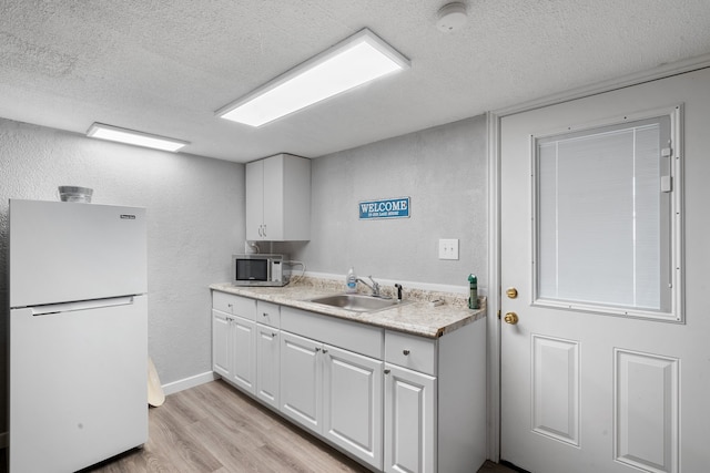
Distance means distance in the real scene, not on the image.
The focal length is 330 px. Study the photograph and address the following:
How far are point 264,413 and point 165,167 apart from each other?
2310 mm

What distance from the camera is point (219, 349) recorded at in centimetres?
322

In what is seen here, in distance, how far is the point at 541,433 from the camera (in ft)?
6.35

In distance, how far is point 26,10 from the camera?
1196mm

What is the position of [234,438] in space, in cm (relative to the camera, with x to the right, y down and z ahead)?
(-85, 143, 236)

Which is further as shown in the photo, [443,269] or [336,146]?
[336,146]

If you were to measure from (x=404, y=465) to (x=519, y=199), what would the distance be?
1653mm

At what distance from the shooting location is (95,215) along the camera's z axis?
2105 mm

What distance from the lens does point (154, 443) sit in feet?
7.61

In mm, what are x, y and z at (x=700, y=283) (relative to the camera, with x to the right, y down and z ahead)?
(1578, 213, 1524)

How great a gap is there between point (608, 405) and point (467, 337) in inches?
29.8

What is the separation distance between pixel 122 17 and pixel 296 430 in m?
2.59

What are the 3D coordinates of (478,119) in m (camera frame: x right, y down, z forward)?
(0.83, -0.78, 2.23)

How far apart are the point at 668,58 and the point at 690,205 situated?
68cm

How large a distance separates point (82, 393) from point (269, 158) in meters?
2.30

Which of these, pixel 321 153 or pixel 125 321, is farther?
pixel 321 153

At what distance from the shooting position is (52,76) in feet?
5.50

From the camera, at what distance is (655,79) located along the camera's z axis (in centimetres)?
163

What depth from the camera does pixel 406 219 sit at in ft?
8.59

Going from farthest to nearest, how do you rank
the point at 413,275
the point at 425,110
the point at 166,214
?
1. the point at 166,214
2. the point at 413,275
3. the point at 425,110

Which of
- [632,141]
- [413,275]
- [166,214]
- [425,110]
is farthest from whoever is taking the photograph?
[166,214]

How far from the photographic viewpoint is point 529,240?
6.61ft

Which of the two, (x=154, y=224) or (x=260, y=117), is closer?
(x=260, y=117)
